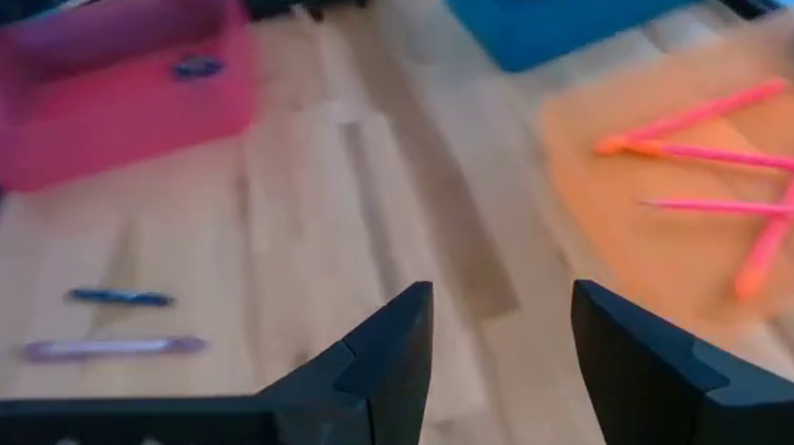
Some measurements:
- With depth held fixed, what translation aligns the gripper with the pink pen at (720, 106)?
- Right: 205 millimeters, up: 10 millimeters.
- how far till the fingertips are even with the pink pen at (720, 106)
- 303 millimeters.
